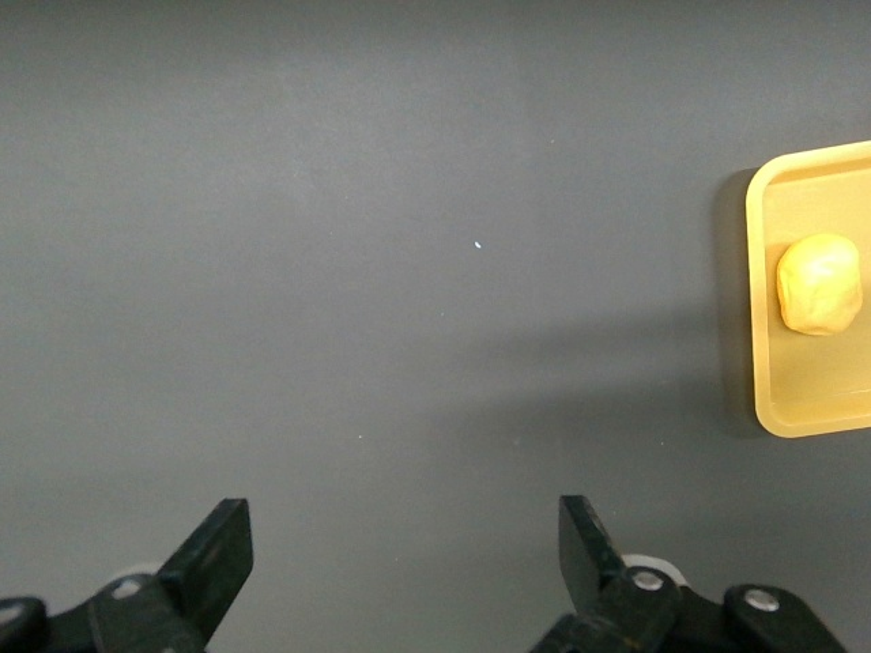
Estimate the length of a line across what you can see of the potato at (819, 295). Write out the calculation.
Actual size ≈ 9.0 cm
Edges: (813, 235), (824, 335)
Size in pixels = √((824 - 813)² + (335 - 235)²) = 101 px
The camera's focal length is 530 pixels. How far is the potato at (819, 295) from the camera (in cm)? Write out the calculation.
Depth = focal length · actual size / size in pixels = 530 · 9.0 / 101 = 47.2 cm
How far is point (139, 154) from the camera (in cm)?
48.7
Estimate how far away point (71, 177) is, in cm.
49.2
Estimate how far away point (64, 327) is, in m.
0.519
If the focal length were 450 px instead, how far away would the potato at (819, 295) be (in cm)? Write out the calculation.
Depth = focal length · actual size / size in pixels = 450 · 9.0 / 101 = 40.1 cm
